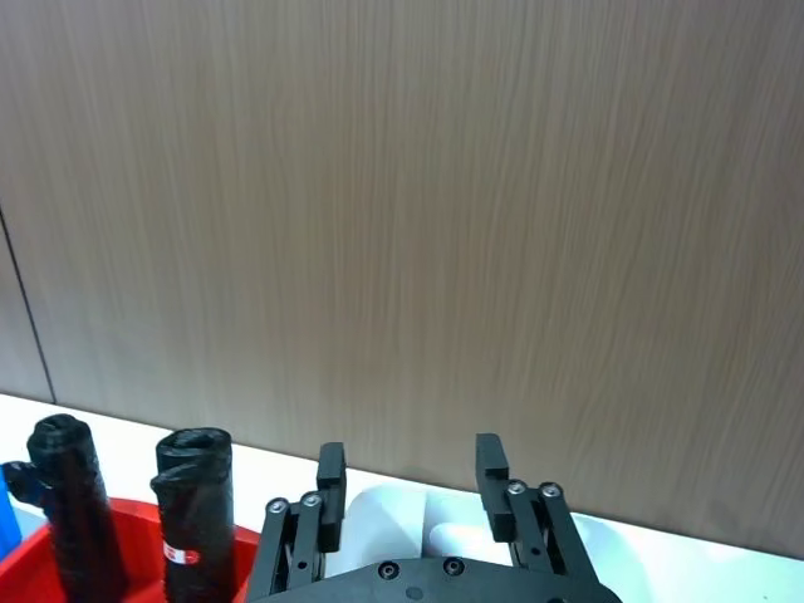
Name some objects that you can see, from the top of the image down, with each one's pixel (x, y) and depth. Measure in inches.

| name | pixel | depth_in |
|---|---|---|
| black plastic bag roll | [63, 478] | 13.0 |
| black plastic bag roll | [192, 486] | 12.1 |
| red plastic bin | [28, 574] | 13.8 |

